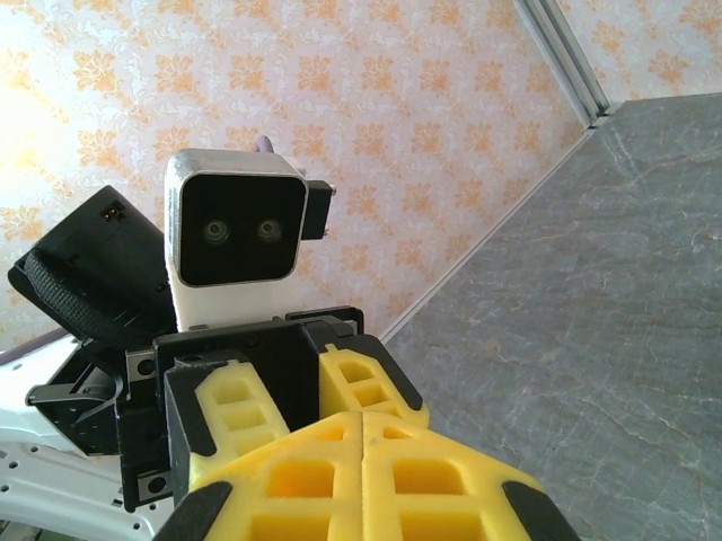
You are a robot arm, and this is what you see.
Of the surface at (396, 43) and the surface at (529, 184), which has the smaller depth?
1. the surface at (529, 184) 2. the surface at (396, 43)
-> 2
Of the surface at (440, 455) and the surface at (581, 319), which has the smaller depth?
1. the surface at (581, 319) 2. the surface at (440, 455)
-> 2
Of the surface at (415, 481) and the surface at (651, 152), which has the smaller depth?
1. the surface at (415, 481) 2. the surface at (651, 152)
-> 1
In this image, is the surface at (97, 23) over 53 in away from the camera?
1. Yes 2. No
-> 2
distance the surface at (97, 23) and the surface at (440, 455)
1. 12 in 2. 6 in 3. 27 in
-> 3
